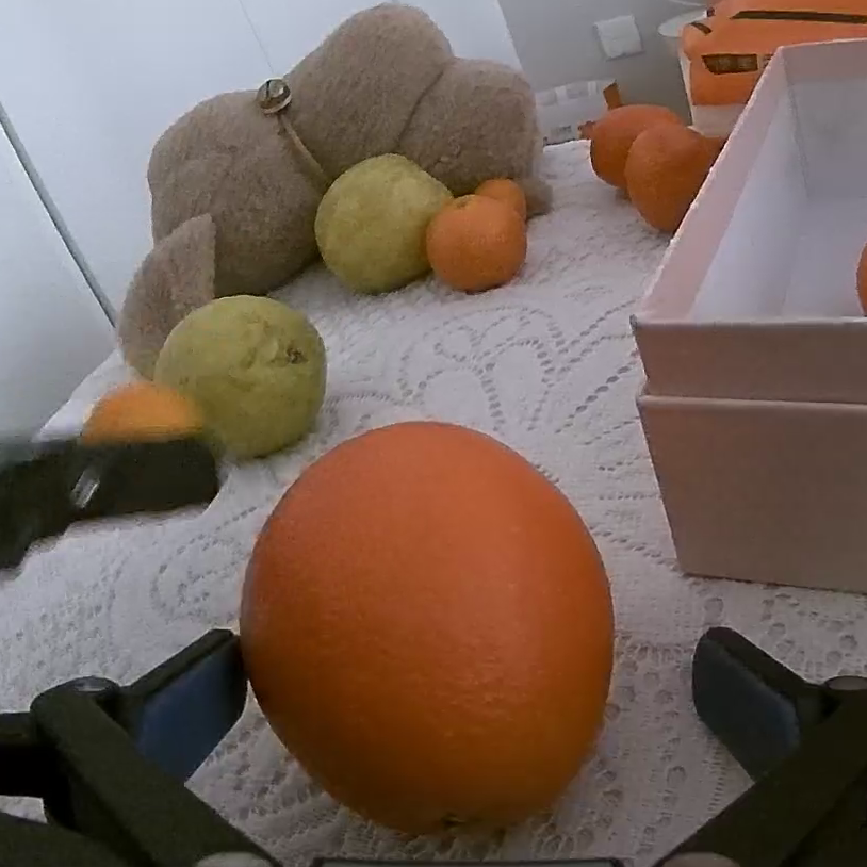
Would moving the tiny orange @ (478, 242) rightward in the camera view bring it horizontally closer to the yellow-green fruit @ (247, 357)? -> no
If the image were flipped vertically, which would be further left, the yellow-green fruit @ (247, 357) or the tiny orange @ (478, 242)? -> the yellow-green fruit
